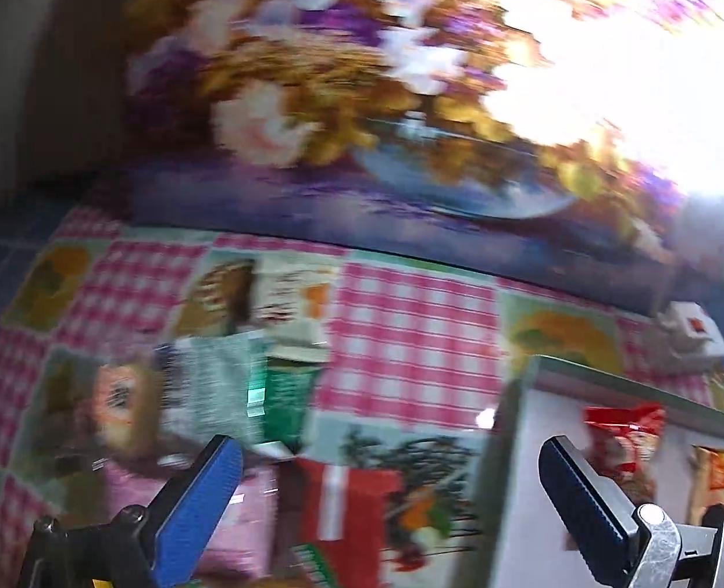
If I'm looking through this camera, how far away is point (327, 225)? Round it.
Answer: about 0.29 metres
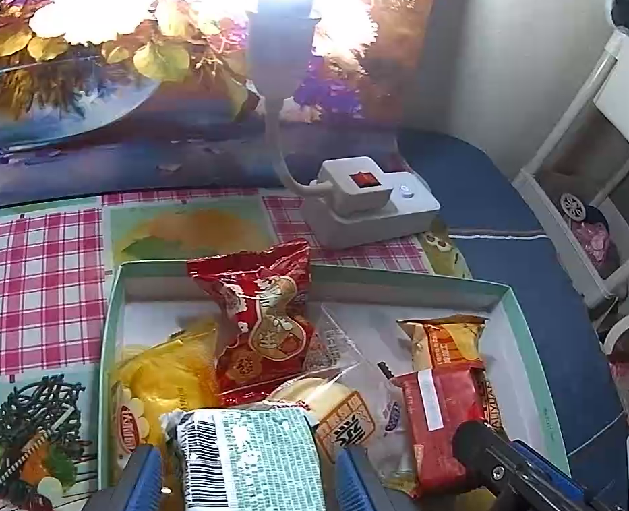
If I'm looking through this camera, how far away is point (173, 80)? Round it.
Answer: about 0.26 metres
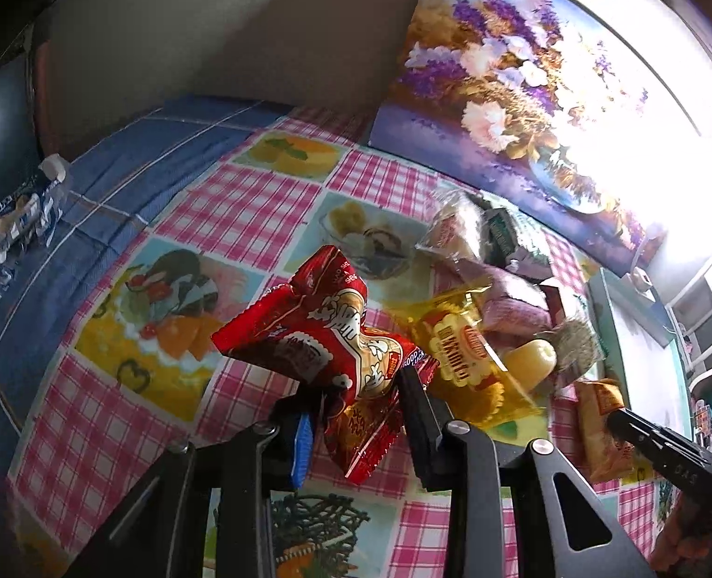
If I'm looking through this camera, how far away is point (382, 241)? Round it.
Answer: about 0.26 metres
